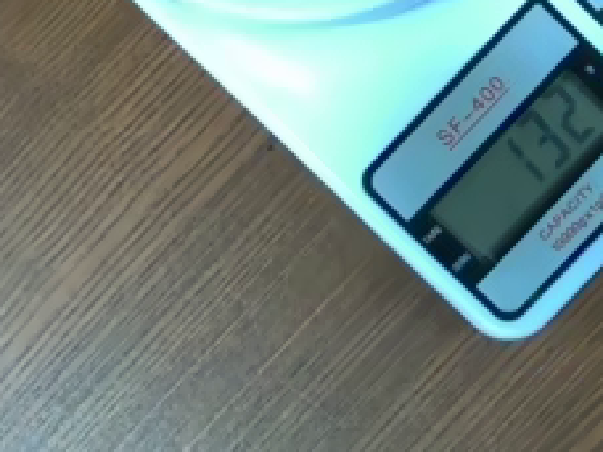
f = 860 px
What's your best estimate of how long the display at x=538, y=154 is, in centimeters? Round it. 5 cm
Width of the display at x=538, y=154 please. I need it in centimeters. Round it. 2 cm
Need depth of the scale at x=503, y=91 from the camera. I need it in centimeters. Round it. 22 cm
How far is the scale at x=503, y=91 from the display at x=538, y=154, in centimeters? Round it. 2 cm
Tell me how far into the scene the display at x=538, y=154 sits, measured from the camera. I need it in centimeters. Round it. 22 cm
